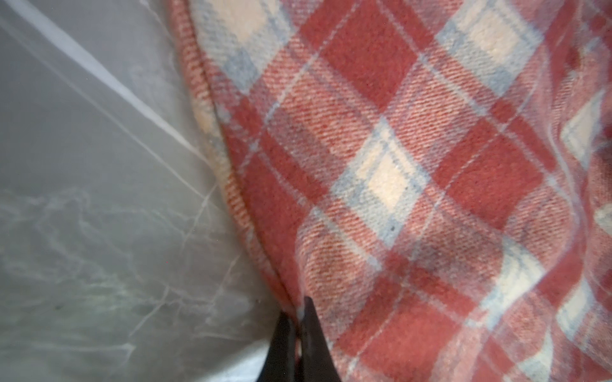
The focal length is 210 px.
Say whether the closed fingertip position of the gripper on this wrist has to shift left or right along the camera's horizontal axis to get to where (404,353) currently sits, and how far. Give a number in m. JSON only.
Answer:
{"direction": "right", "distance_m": 0.053}

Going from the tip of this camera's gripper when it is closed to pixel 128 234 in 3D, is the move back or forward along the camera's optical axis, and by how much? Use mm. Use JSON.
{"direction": "back", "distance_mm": 18}

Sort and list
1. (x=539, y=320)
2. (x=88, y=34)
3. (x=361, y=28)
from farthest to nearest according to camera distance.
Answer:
(x=539, y=320), (x=361, y=28), (x=88, y=34)

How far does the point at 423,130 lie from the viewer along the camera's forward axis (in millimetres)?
101

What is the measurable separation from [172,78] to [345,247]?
0.302ft

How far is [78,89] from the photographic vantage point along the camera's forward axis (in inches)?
2.70

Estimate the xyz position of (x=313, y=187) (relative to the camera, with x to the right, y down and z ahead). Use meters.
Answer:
(0.006, 0.000, 0.090)

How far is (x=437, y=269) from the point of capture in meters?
0.103

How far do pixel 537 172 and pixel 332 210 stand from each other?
0.115 m

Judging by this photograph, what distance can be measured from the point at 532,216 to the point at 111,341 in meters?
0.195

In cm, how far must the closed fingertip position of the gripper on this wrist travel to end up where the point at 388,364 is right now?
5.5

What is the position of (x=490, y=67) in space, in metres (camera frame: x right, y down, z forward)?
(0.096, -0.056, 0.107)

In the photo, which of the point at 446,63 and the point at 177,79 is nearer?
the point at 177,79

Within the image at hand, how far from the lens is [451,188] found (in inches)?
4.17

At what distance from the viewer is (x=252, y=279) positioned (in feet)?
0.301

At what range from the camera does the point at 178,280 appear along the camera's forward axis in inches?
3.22

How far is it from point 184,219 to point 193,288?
26 mm

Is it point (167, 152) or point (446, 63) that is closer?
point (167, 152)

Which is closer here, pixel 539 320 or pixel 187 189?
pixel 187 189

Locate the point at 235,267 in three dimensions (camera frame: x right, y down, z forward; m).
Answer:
(-0.026, 0.031, 0.089)

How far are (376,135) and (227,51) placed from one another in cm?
6.8

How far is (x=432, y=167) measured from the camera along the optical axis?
10.3 cm

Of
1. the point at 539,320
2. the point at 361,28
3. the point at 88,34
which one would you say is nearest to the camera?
the point at 88,34

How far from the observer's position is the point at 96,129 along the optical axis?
71 millimetres

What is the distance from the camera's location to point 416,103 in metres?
0.099

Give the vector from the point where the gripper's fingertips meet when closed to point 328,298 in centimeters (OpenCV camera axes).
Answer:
(1.4, -0.5, 0.1)
